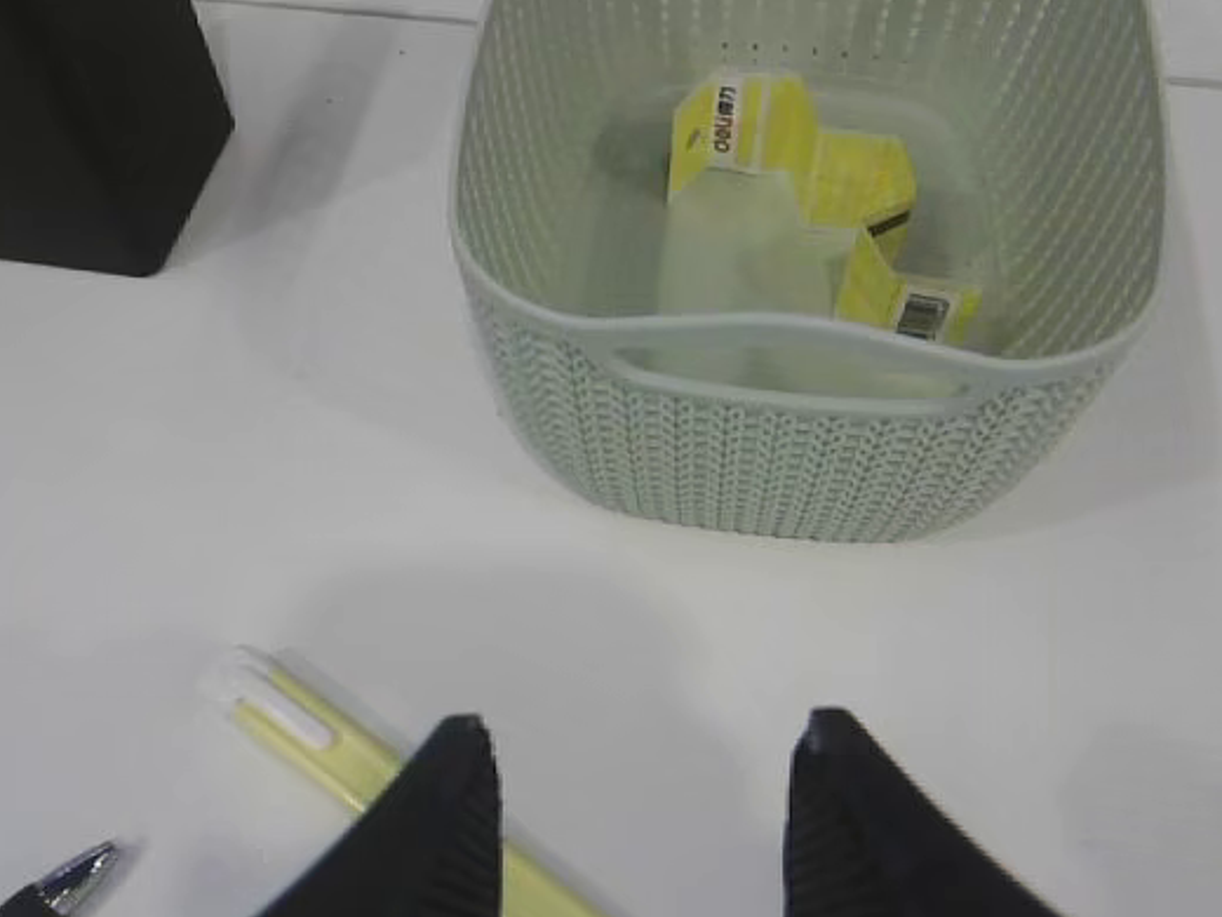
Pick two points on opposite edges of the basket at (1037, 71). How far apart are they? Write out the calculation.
True size ≈ 14.3 cm
Edge pixels: (459, 263), (1157, 263)
Apparent size = 1157 − 459 = 698 px
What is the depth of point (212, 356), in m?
0.340
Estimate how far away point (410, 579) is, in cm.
30.0
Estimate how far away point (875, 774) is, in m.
0.100
